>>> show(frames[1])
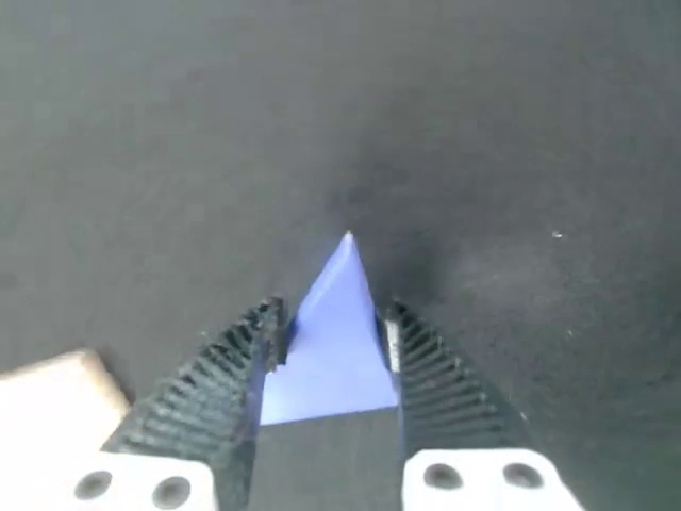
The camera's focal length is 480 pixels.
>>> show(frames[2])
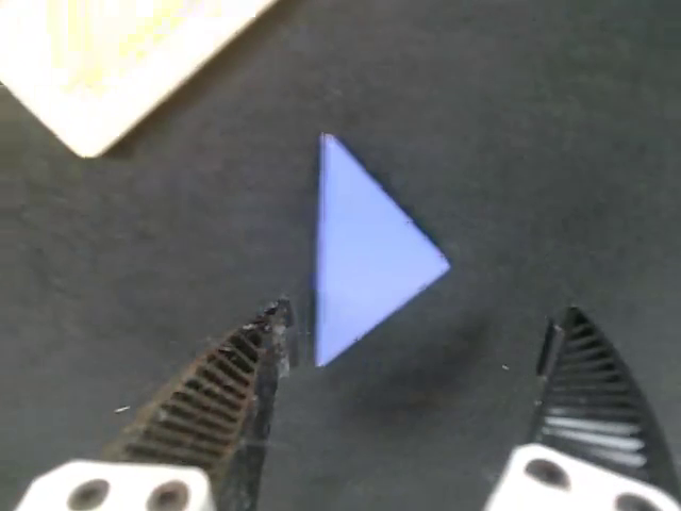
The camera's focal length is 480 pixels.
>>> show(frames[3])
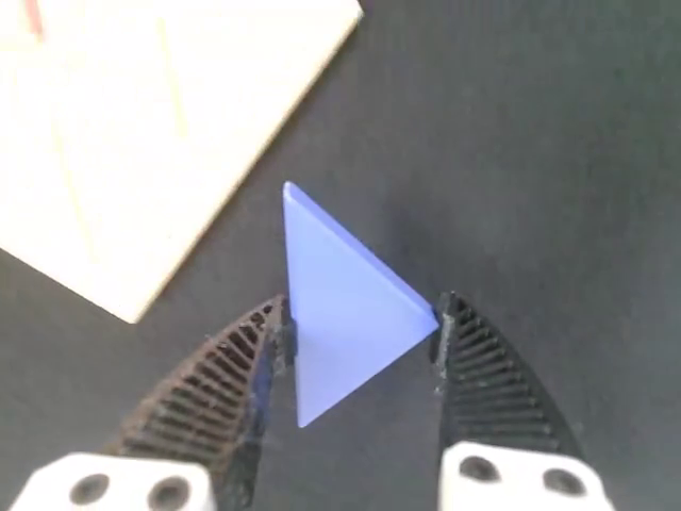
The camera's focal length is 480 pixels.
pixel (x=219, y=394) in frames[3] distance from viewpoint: 9.5cm
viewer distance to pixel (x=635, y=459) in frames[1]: 16.8cm
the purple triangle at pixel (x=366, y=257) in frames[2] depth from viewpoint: 13.7cm
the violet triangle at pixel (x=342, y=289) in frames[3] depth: 12.2cm
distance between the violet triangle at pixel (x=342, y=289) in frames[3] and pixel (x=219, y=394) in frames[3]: 4.0cm
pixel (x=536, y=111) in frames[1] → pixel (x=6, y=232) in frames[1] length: 15.9cm
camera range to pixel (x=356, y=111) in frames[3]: 14.8cm
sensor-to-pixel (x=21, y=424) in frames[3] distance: 18.0cm
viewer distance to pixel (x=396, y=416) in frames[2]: 16.3cm
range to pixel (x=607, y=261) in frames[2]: 14.2cm
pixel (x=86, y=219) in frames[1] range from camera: 14.4cm
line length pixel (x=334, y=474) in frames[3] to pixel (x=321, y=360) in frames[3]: 9.3cm
